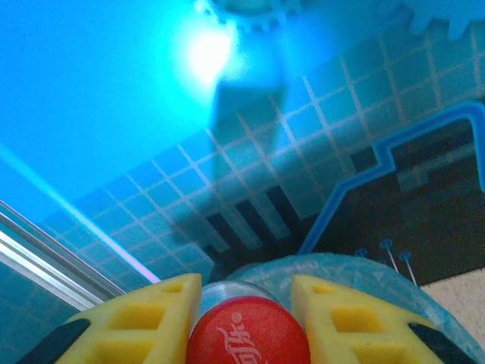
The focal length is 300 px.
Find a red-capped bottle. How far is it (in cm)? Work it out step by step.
Position in the image: (248, 337)
Edges: (198, 322), (295, 322)
Span in the image = 295 − 198 = 97 px
Real span ≈ 2.4 cm
Distance = focal length × real span / span in the image = 300 × 2.4 / 97 = 7.4 cm
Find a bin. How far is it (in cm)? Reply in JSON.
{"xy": [356, 267], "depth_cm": 23.7}
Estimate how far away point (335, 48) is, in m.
0.272
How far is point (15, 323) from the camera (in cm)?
35.3
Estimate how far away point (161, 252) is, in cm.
42.2
